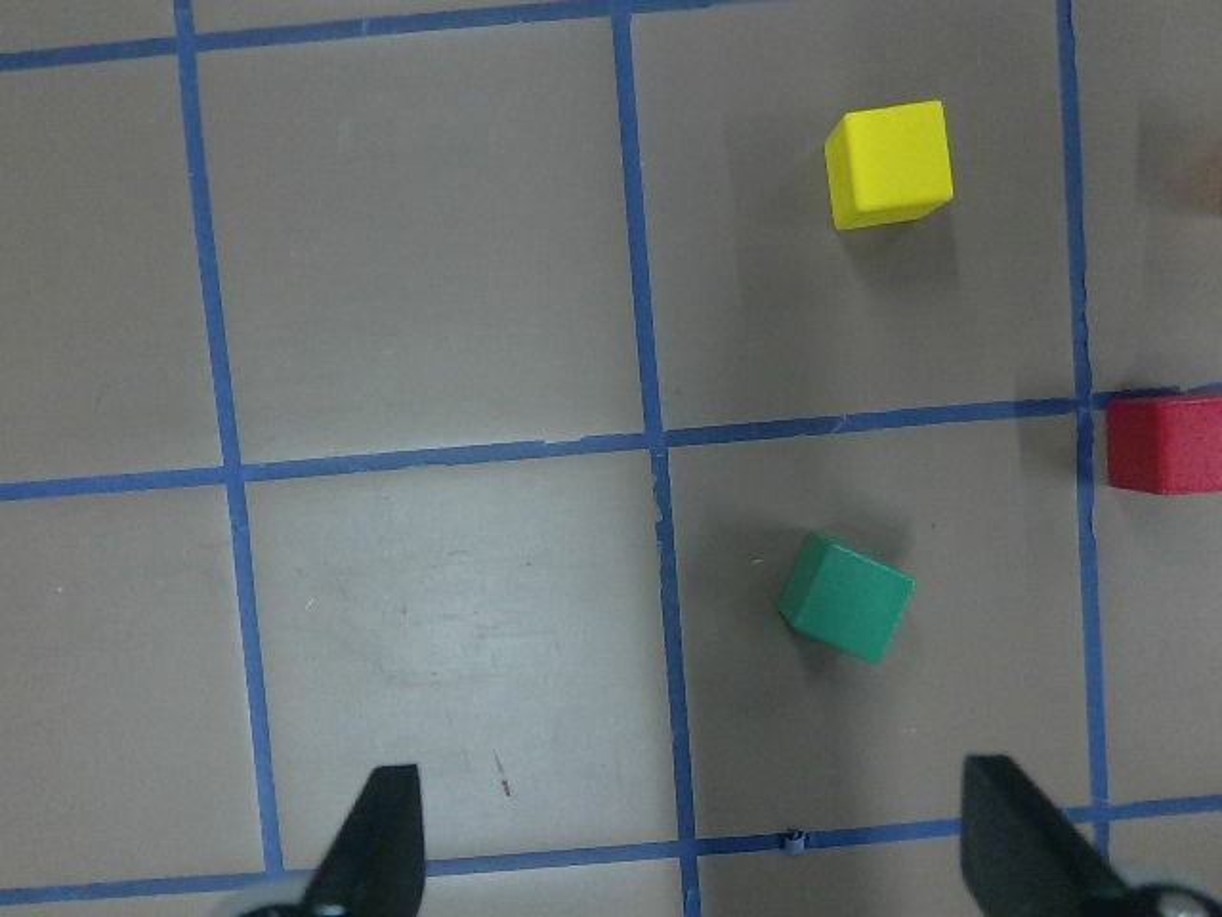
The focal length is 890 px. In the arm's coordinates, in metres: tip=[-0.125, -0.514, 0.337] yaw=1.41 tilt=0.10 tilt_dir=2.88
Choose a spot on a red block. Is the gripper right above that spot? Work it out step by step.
Red block: at (1165, 440)
Where the gripper would land: (637, 554)
Offset right in the picture ~ 0.269 m
Offset up in the picture ~ 0.060 m
Picture right, in the arm's axes = (cos(yaw), sin(yaw)) = (cos(1.41), sin(1.41)) = (0.160, 0.987)
Picture up, in the arm's axes = (-sin(yaw), cos(yaw)) = (-0.987, 0.160)
Move = offset right * picture right + offset up * picture up = 0.269 * (0.160, 0.987) + 0.060 * (-0.987, 0.160) = (-0.016, 0.275) m
Goal = tip + move = (-0.125, -0.514) + (-0.016, 0.275) = (-0.141, -0.239) m
Length of the move = sqrt((-0.016)**2 + 0.275**2) = 0.275 m
Lined up (within 0.02 m)? 0.275 >= 0.02, so no
